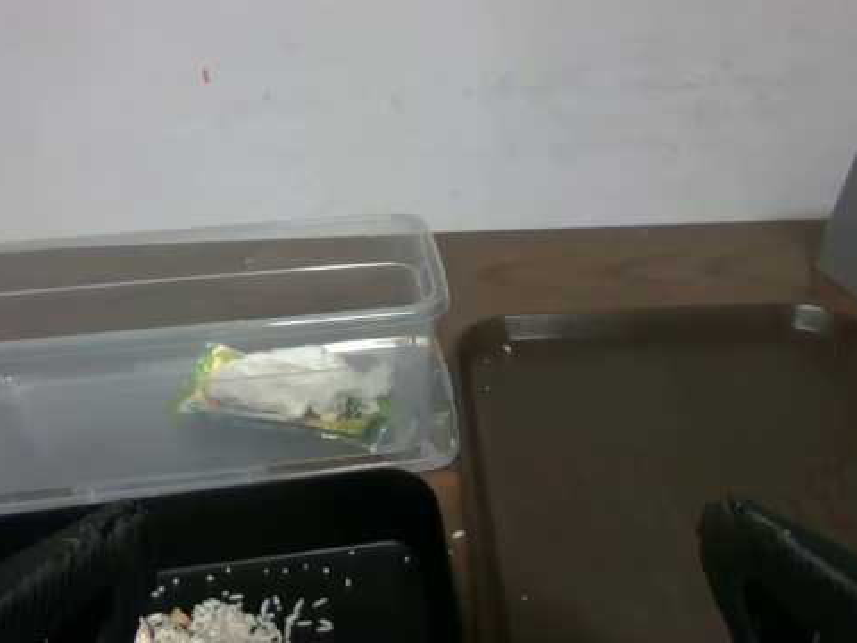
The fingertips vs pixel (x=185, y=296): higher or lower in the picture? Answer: In the picture, the fingertips appear lower than pixel (x=185, y=296).
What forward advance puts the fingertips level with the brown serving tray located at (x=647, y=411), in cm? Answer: Around 22.7 cm forward.
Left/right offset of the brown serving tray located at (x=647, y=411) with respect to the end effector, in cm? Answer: Approximately 13.8 cm right.
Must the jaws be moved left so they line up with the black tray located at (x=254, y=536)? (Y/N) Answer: Y.
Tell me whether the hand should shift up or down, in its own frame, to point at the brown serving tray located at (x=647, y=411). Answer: The gripper should go down.
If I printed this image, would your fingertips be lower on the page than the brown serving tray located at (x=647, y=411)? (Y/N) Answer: Y.
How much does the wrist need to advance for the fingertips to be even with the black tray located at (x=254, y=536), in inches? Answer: 5.2 in in the pointing direction.
